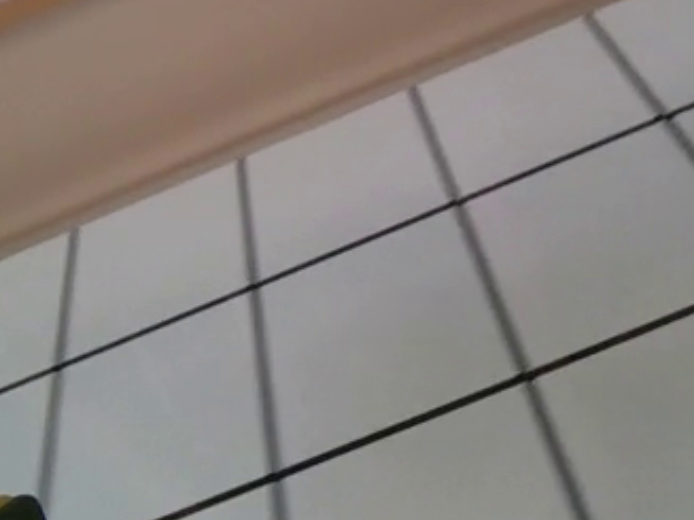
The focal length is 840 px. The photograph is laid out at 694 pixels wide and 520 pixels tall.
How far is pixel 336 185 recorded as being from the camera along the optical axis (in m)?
0.415

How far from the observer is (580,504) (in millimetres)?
264

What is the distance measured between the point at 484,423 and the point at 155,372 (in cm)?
15.4

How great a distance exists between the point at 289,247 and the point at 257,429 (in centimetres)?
9.6

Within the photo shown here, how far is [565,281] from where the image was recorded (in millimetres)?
323

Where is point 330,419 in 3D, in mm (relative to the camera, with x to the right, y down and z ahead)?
(-6, 60, 325)

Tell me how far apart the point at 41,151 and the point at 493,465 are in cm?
32.5

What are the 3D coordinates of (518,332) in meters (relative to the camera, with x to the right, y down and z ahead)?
(0.066, 0.027, 0.316)

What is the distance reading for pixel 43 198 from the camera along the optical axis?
1.635ft

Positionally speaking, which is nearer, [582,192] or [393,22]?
[582,192]

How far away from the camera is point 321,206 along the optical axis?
0.408 m

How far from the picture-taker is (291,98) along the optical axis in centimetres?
47.8

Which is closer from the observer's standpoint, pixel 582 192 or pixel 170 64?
pixel 582 192

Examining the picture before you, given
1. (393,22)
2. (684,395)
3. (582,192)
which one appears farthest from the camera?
(393,22)

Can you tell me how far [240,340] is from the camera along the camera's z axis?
0.370 metres

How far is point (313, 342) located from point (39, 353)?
0.147 m

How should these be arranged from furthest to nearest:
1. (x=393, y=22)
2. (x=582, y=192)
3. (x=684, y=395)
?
(x=393, y=22)
(x=582, y=192)
(x=684, y=395)

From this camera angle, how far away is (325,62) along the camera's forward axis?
0.469 m

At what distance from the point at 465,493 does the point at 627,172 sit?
0.505 ft

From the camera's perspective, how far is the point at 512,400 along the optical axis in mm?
299

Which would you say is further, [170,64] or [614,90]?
[170,64]

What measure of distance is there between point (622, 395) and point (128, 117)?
31.8cm

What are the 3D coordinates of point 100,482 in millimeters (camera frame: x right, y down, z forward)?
(-97, 89, 349)
